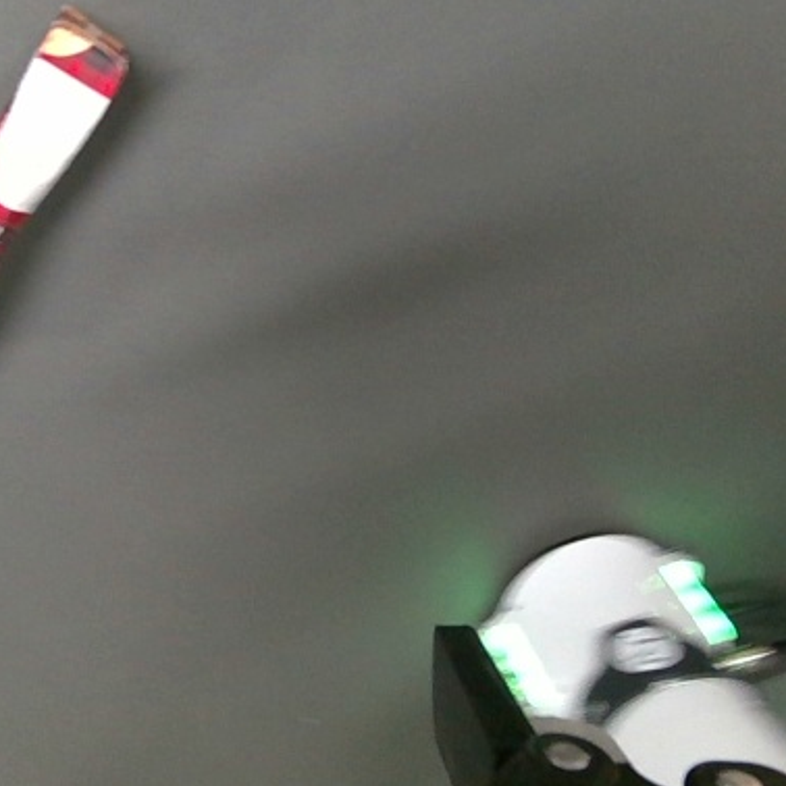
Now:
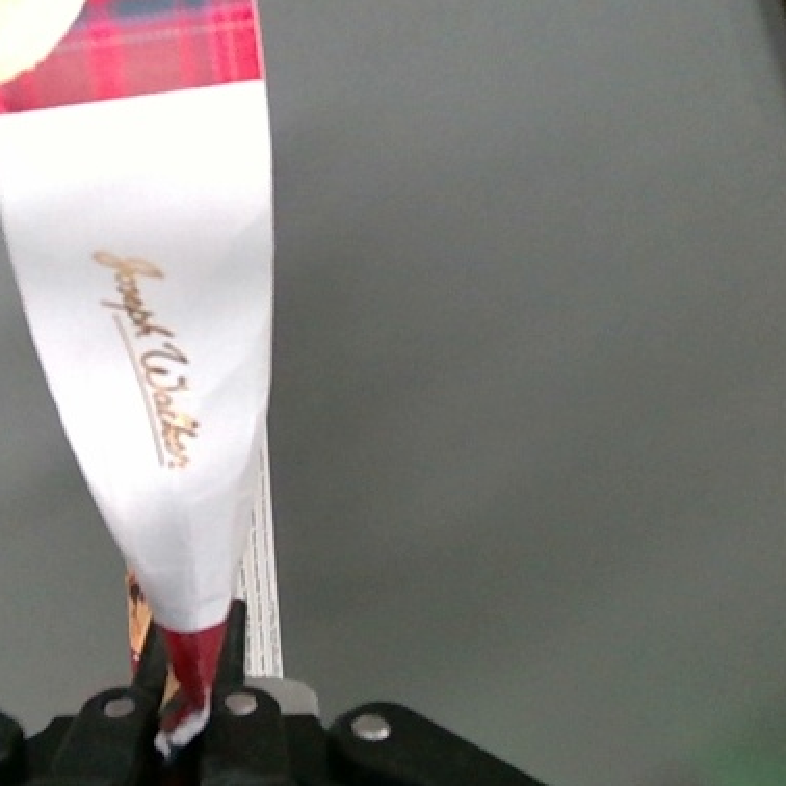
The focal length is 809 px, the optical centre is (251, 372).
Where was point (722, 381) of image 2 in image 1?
[659, 113]
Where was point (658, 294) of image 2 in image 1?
[603, 14]
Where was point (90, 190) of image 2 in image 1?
out of view
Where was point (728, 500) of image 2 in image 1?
[651, 233]
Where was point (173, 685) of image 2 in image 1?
on the gripper
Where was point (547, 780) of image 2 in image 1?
[450, 463]
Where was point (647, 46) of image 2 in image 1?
out of view
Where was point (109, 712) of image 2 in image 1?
on the gripper
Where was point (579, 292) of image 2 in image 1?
[523, 2]
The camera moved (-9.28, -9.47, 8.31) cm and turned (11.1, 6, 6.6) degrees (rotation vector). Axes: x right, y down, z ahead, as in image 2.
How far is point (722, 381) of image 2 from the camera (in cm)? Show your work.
In image 1: (659, 113)
Lens distortion: small
With the camera's turn undone = (659, 113) rotated by (-11.1, -6, -6.6) degrees = (522, 249)
Disparity in x = 522 - 722 = -200 px
Pixels from centre = 522 - 251 = 271 px
Depth = (focal length × move right - pixels from centre × move ahead) / disparity = (809 × (-9.28) - 271 × 8.31) / (-200) = (-7507.52 - 2252.01) / (-200) = -9759.53 / (-200) = 48.8 cm
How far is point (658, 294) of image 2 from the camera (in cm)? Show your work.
In image 1: (603, 14)
Lens distortion: small
With the camera's turn undone = (603, 14) rotated by (-11.1, -6, -6.6) degrees = (457, 168)
Disparity in x = 457 - 658 = -201 px
Pixels from centre = 457 - 251 = 206 px
Depth = (focal length × move right - pixels from centre × move ahead) / disparity = (809 × (-9.28) - 206 × 8.31) / (-201) = (-7507.52 - 1711.86) / (-201) = -9219.38 / (-201) = 45.9 cm
